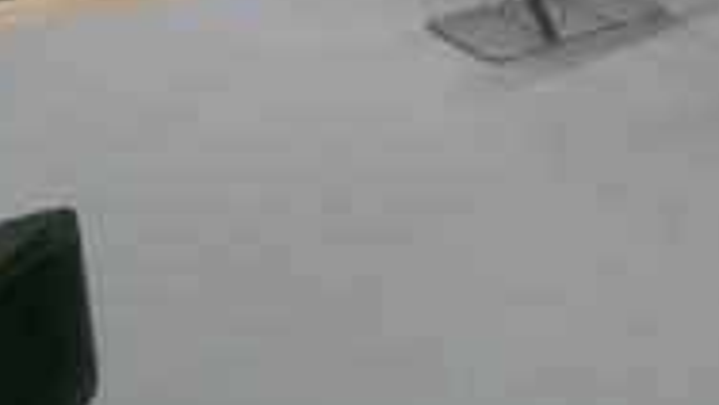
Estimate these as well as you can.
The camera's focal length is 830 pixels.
**Question:** Which of the surface at x=506, y=238 and the surface at x=66, y=307 is at the front, depth-wise?
**Answer:** The surface at x=66, y=307.

**Question:** What's the depth of the surface at x=403, y=234 in this frame? Don't use digits.
**Answer:** Twenty-eight centimetres.

**Question:** the camera and the surface at x=254, y=139 less than 60 centimetres apart?
**Answer:** Yes.

**Question:** depth check: the surface at x=265, y=326 vs the surface at x=43, y=338, which is farther
**Answer:** The surface at x=265, y=326.

**Question:** Let me check the distance from the surface at x=265, y=326 to the surface at x=697, y=357. Don't use digits.
**Answer:** Thirteen centimetres.

**Question:** Could you work out the distance between the surface at x=66, y=307 and the surface at x=506, y=238? Don't use digits.
**Answer:** Twenty-two centimetres.

